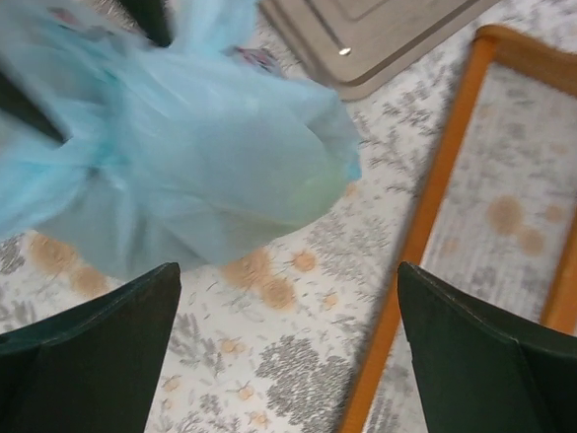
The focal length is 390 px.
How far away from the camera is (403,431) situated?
0.373 m

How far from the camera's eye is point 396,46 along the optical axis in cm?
37.9

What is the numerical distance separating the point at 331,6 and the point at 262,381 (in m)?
0.364

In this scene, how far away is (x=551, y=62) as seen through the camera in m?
0.362

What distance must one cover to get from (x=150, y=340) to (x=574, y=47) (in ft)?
1.620

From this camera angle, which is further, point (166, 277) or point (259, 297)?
point (259, 297)

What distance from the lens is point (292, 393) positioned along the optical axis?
0.364 meters

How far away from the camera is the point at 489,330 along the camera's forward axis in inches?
3.23

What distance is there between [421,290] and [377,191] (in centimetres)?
26.3

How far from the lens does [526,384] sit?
0.067 metres

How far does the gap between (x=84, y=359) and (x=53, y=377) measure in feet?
0.033

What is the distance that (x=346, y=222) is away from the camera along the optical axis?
373 millimetres

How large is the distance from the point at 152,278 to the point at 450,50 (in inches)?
15.06

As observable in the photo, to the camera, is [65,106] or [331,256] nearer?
[65,106]

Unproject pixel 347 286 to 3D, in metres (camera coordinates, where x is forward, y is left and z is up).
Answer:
(0.372, -0.057, -0.067)

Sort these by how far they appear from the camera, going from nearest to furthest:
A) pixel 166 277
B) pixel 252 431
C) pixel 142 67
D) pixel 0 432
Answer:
1. pixel 0 432
2. pixel 166 277
3. pixel 142 67
4. pixel 252 431

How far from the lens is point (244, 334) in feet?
1.185

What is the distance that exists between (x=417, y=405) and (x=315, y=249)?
0.611 ft

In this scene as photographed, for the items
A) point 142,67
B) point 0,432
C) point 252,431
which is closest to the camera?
point 0,432

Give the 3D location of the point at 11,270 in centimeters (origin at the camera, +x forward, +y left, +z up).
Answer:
(34.1, 24.6, -4.8)

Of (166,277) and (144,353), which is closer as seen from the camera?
(144,353)

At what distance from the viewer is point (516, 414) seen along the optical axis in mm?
70

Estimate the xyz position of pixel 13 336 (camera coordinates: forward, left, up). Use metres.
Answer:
(0.080, 0.057, -0.025)
